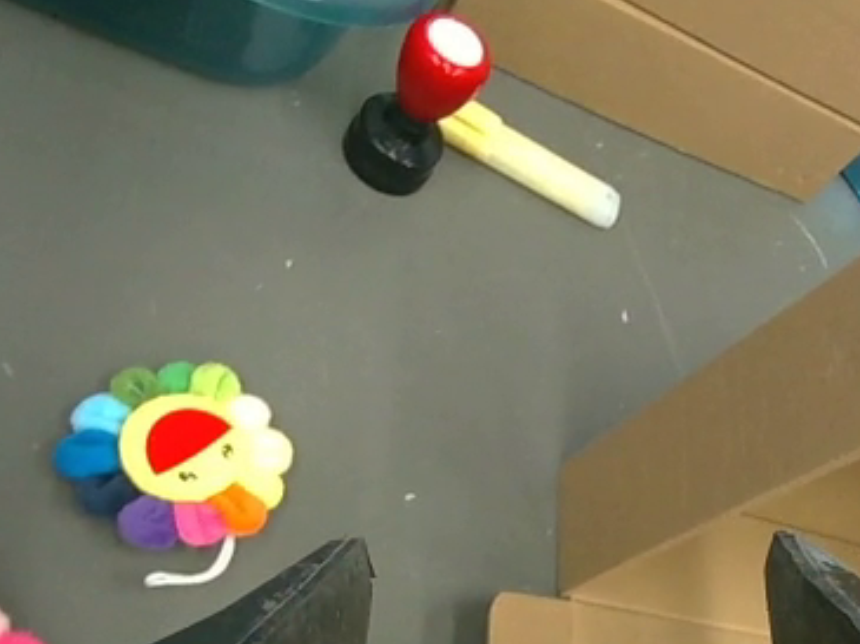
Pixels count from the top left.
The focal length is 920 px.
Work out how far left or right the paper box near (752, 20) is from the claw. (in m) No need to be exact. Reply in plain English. Measured sideways from the fingers, the position of the paper box near (752, 20) is 0.09 m to the right.
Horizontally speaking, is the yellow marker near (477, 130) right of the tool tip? No
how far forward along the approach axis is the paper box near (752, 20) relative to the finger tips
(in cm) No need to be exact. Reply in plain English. Along the tool axis, the paper box near (752, 20) sits beyond the tool tip by 39 cm.
